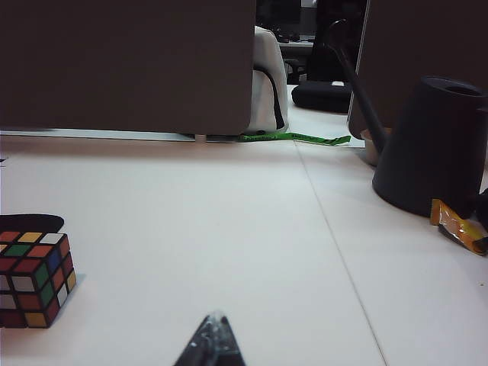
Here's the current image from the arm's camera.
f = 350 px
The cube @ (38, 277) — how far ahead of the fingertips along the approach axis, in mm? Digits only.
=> 129
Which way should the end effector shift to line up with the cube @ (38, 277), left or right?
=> left
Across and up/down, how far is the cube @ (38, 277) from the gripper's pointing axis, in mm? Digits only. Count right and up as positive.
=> (-159, -126)
